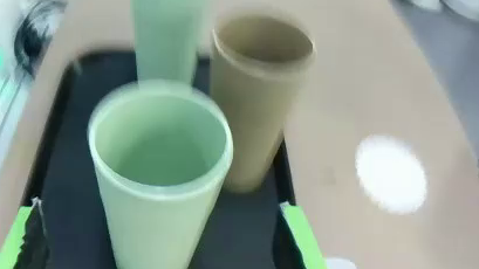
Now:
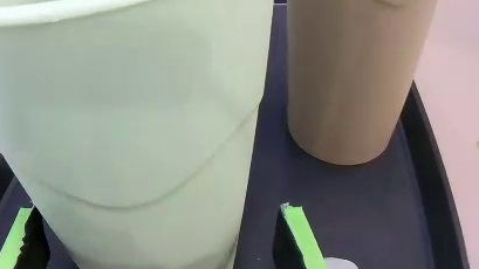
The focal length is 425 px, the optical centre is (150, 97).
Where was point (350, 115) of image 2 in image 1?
[242, 164]
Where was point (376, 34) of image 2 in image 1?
[257, 133]
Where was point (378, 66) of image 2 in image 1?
[258, 145]
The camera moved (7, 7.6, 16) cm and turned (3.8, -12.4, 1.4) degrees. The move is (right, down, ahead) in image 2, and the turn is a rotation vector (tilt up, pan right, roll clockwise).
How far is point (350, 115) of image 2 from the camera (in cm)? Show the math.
Match in image 1: (242, 164)
Lens distortion: too large to triangulate
Depth ≈ 19.4 cm
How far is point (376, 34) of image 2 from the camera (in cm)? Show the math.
Match in image 1: (257, 133)
Lens distortion: too large to triangulate
Depth ≈ 15.9 cm
